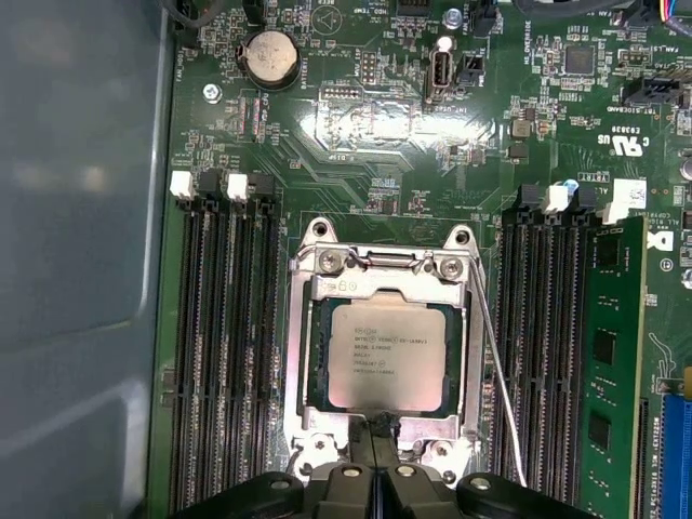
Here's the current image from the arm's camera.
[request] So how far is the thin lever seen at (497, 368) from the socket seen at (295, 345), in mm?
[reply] ~79 millimetres
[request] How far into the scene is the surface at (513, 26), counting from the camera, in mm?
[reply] ~172 millimetres
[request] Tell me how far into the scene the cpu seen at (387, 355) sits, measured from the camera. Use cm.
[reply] ~16.1 centimetres
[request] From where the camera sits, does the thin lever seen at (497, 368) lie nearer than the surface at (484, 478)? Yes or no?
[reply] no
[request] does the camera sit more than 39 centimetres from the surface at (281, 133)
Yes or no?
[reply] no
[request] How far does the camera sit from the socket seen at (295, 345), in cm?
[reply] ~16.4 centimetres
